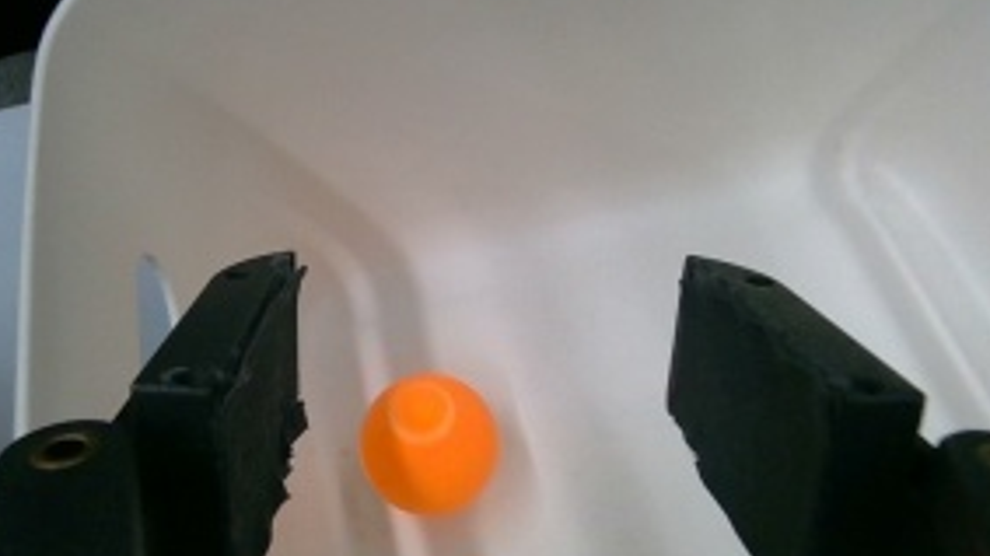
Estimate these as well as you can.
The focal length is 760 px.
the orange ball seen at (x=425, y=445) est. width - 4.0 cm.
